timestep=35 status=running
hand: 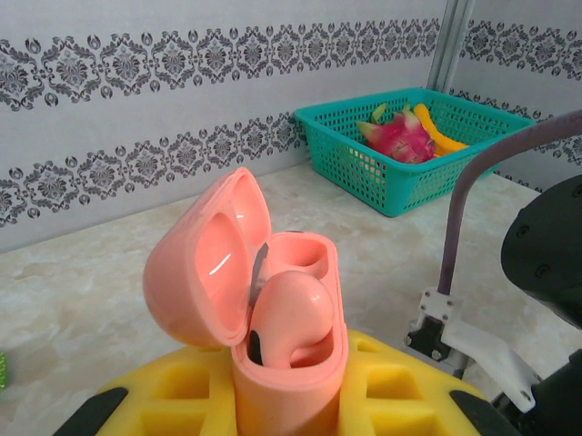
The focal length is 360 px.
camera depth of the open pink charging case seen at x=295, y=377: 0.058 m
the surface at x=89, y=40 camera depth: 0.399 m
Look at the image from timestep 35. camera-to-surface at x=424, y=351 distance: 0.222 m
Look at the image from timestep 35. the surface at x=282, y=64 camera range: 0.557 m
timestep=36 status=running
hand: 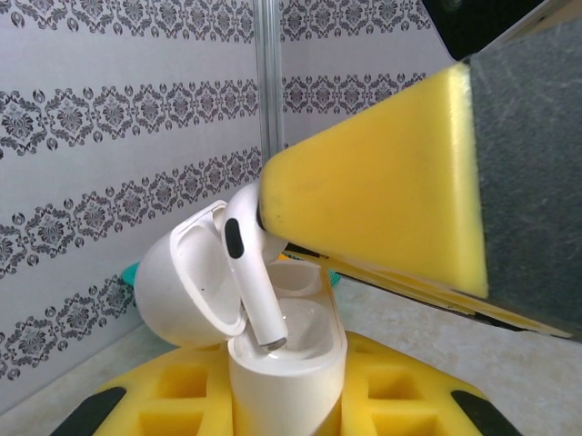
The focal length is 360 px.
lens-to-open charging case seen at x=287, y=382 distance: 0.055 m
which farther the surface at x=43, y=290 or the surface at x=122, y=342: the surface at x=122, y=342
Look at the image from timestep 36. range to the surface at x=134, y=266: 0.559 m
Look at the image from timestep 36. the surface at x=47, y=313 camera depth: 0.466 m
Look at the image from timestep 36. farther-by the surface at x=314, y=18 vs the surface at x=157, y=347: 0.108 m
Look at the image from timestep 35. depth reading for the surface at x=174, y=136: 0.511 m
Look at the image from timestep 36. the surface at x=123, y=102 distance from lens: 0.503 m
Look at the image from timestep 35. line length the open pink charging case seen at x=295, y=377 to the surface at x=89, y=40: 0.467 m
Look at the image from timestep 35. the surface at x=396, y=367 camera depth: 0.067 m
